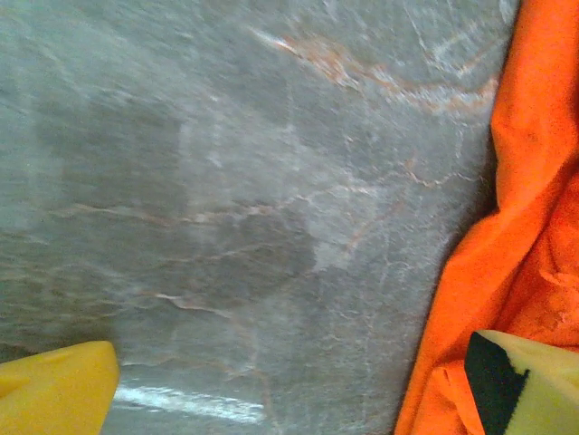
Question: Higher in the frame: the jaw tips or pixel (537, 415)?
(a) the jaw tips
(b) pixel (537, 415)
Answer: a

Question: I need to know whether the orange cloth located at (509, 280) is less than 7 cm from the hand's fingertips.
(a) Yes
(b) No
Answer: b

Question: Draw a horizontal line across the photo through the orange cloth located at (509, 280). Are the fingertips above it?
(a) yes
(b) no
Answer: b

